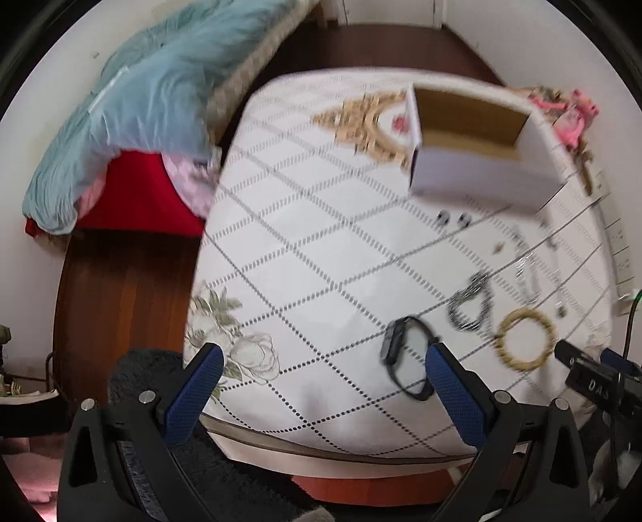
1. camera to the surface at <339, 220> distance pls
Roughly 260 mm.
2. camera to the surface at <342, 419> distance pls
Roughly 202 mm.
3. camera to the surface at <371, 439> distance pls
Roughly 190 mm.
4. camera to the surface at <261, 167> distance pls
Roughly 303 mm.
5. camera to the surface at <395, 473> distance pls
Roughly 184 mm.
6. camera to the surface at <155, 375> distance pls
Roughly 202 mm.
